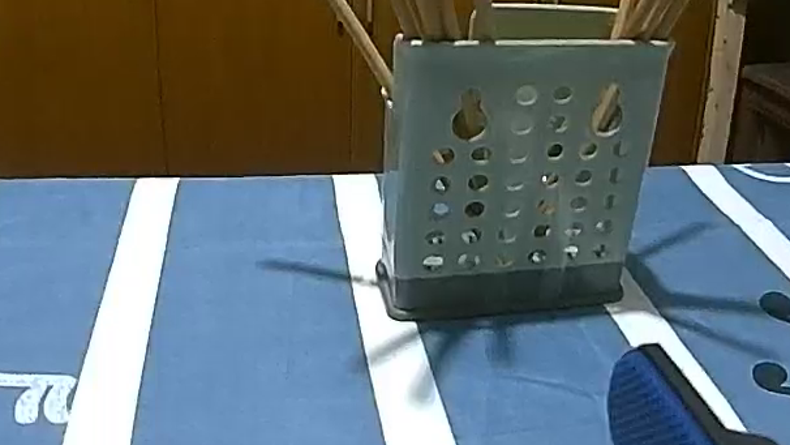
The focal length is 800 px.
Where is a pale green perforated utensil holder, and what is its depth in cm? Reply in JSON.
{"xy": [514, 188], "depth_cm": 36.5}
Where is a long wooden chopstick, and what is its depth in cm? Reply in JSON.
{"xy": [441, 12], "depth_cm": 32.5}
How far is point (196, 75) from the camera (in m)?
1.57
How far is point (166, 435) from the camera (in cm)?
31.1
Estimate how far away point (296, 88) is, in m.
1.59
